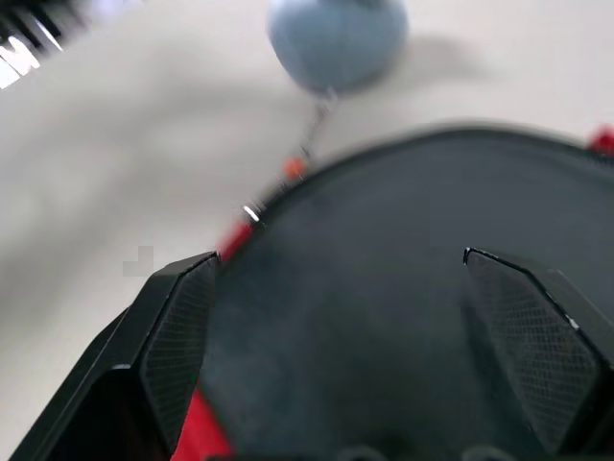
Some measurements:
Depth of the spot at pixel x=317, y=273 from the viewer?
5.3 in
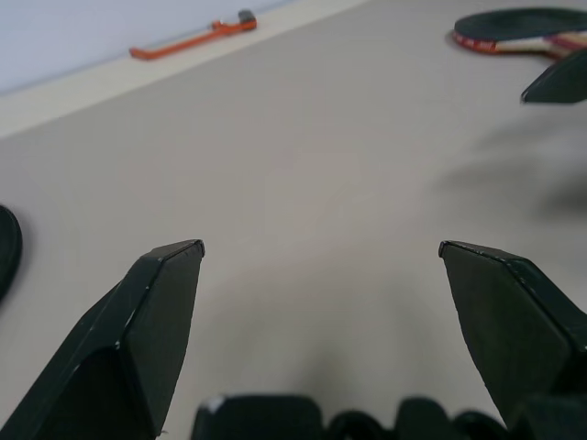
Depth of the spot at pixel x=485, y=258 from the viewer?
3.2 in
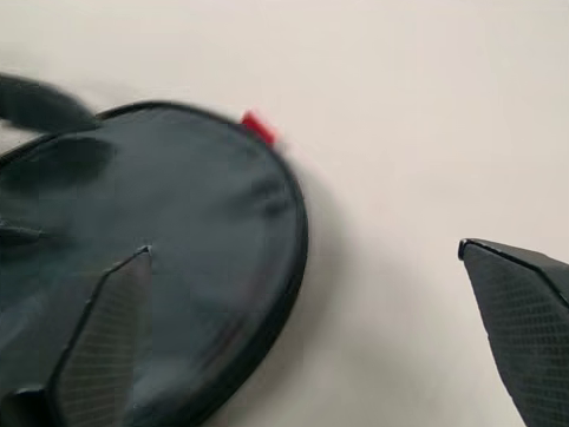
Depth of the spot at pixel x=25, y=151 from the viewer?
9.2 in
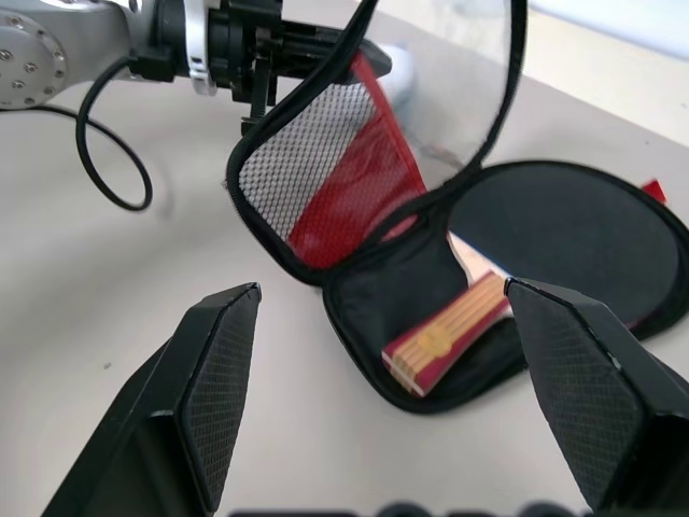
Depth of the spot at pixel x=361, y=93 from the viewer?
9.5 in
